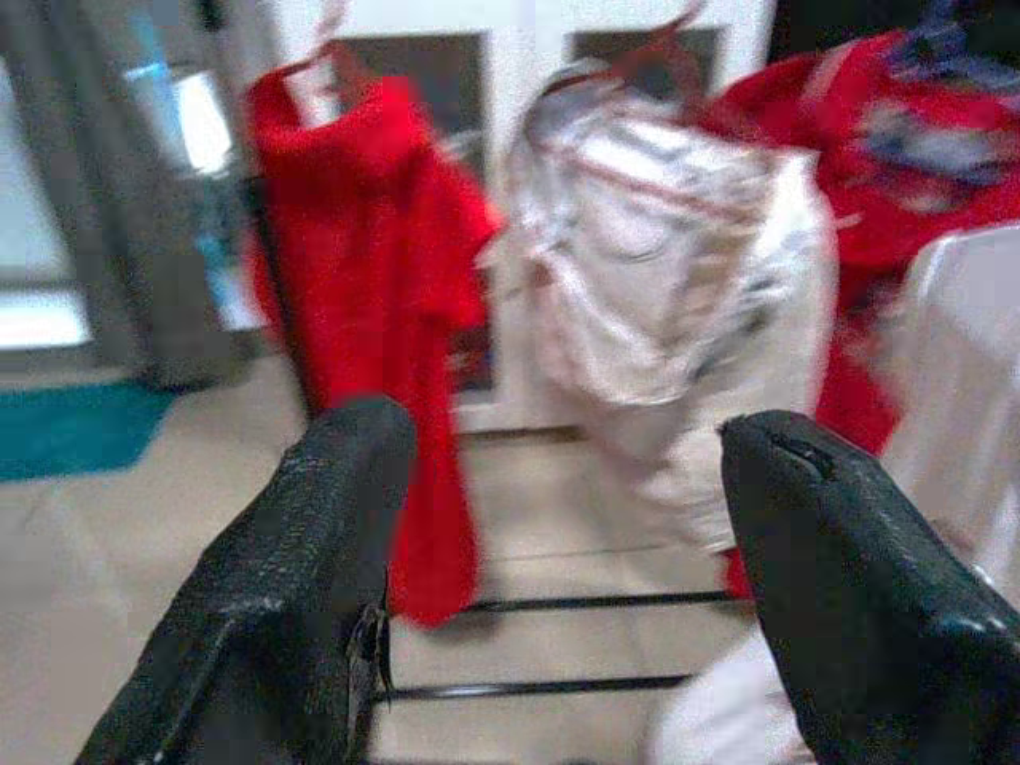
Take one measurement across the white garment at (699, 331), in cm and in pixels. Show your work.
True size ≈ 28.4 cm
Edge pixels: (536, 274), (819, 373)
Size in pixels = sqrt((819 - 536)^2 + (373 - 274)^2) = 300 px
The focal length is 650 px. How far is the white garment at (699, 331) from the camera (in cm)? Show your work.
Depth = focal length * true size / size in pixels = 650 * 28.4 / 300 = 61.5 cm
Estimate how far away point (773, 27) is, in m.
0.99
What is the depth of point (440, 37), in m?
0.93
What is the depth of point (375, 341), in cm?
62.9
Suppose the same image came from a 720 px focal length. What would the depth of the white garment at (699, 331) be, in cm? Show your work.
Depth = focal length * true size / size in pixels = 720 * 28.4 / 300 = 68.2 cm
